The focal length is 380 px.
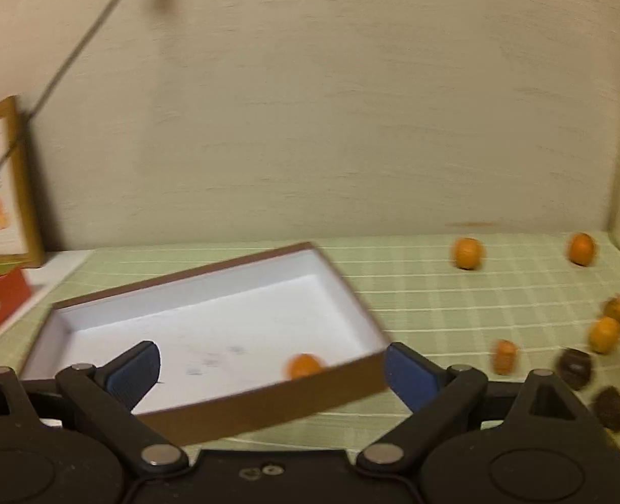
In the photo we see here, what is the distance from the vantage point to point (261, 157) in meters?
0.539

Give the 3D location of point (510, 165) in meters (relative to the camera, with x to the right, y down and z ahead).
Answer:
(0.292, -0.124, 0.480)

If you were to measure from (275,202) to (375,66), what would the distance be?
24.9 cm

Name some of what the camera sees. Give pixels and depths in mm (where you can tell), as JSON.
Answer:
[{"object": "cable", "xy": [79, 45]}, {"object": "framed card", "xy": [4, 185], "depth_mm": 565}]

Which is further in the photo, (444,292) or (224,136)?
(224,136)

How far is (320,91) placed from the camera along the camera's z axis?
1.589 feet

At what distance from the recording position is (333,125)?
50.3cm

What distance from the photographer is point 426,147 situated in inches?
19.44

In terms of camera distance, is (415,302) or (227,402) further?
(415,302)

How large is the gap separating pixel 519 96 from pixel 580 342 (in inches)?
13.18

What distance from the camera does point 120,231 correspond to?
63.5 cm

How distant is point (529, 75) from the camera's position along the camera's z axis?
0.418 m

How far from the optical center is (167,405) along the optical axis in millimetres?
284

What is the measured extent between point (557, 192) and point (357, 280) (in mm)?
348

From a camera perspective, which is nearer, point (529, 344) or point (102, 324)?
point (529, 344)

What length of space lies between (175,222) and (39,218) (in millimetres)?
359

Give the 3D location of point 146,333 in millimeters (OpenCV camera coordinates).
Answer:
(-180, 91, 383)

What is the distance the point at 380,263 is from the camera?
469 millimetres
